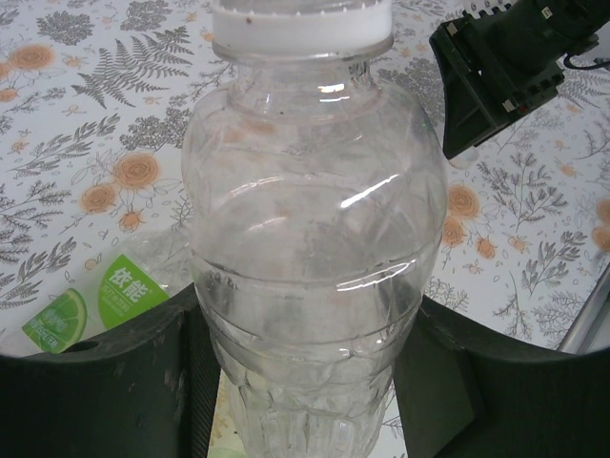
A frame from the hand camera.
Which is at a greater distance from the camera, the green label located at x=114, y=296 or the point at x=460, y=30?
the point at x=460, y=30
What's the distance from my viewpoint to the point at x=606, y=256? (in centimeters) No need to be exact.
38 cm
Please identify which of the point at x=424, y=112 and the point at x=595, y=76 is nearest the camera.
the point at x=424, y=112
